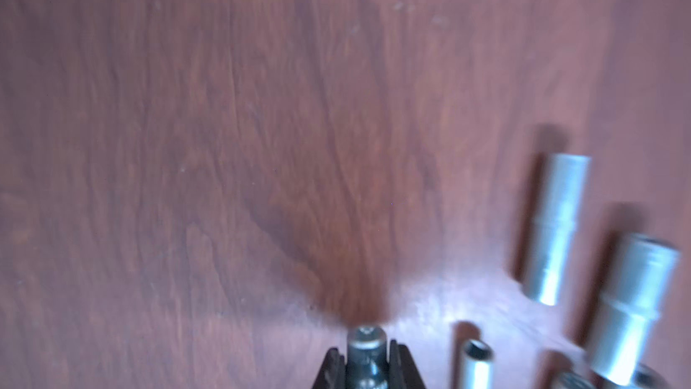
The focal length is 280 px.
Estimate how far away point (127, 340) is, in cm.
11.1
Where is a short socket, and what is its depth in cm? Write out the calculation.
Position in the image: (644, 263)
Endpoints: (603, 377), (654, 239)
Size in the image = sqrt((654 - 603)^2 + (377 - 239)^2) = 147 px
Actual size: about 5.1 cm
Depth = focal length * actual size / size in the image = 280 * 5.1 / 147 = 9.7 cm
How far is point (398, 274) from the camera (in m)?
0.107
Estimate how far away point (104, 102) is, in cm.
9.3
